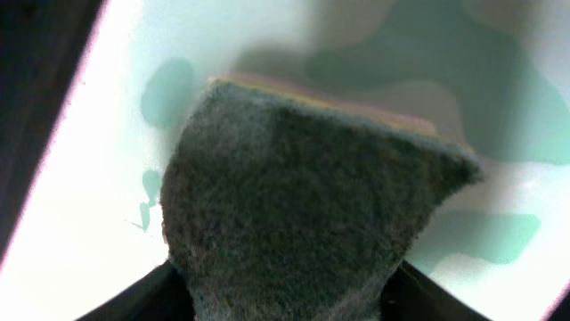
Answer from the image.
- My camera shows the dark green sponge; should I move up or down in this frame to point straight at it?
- up
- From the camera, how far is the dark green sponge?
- 0.069 m
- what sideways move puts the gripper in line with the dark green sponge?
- right by 0.005 m
